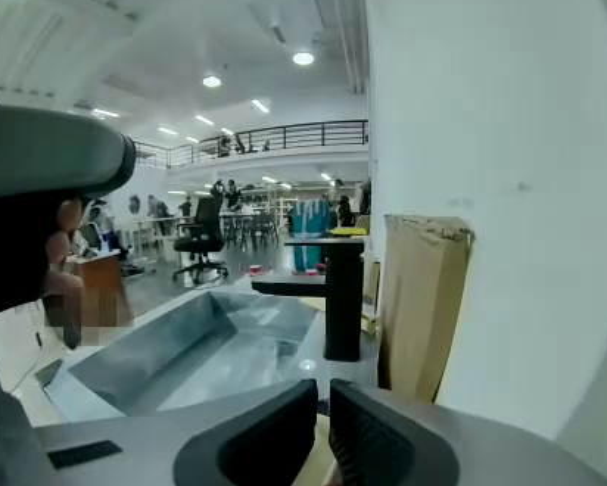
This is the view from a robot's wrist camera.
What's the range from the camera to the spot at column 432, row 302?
0.136 m
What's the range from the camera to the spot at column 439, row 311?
0.126 m
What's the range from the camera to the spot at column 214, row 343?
0.541 m
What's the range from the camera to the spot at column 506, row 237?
0.076 m
